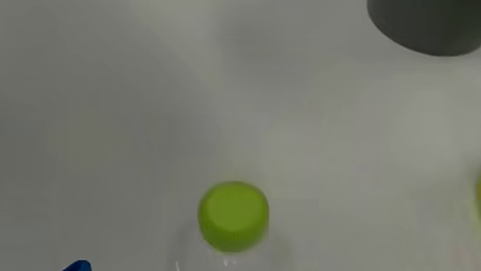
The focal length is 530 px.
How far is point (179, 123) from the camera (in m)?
0.52
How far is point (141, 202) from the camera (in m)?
0.46
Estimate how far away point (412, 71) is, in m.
0.60
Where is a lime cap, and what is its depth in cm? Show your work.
Position in the image: (226, 216)
Endpoints: (197, 216), (268, 216)
Apparent size = 268 - 197 = 71 px
True size ~ 3.0 cm
Distance = focal length * true size / apparent size = 530 * 3.0 / 71 = 22.4 cm
